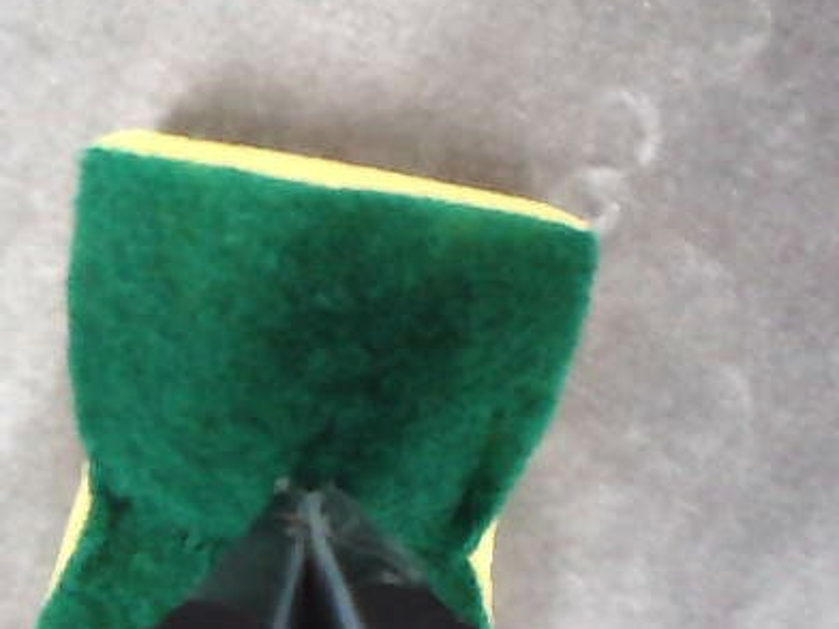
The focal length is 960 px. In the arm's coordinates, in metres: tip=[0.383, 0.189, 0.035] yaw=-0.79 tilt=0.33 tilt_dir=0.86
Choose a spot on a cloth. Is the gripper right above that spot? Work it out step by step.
Cloth: pixel (334, 321)
Where the gripper would land: (309, 480)
Error right in the image ≈ 0.003 m
Error up in the image ≈ 0.027 m
Image right, in the arm's axes = (cos(yaw), sin(yaw)) = (cos(-0.79), sin(-0.79)) = (0.704, -0.710)
Image up, in the arm's axes = (-sin(yaw), cos(yaw)) = (0.710, 0.704)
Move = error right · image right + error up · image up = 0.003 · (0.704, -0.710) + 0.027 · (0.710, 0.704) = (0.021, 0.017) m
Target = tip + move = (0.383, 0.189) + (0.021, 0.017) = (0.404, 0.206) m
Length of the move = √(0.021² + 0.017²) = 0.027 m
Lined up (within 0.02 m)? 0.027 ≥ 0.02, so no
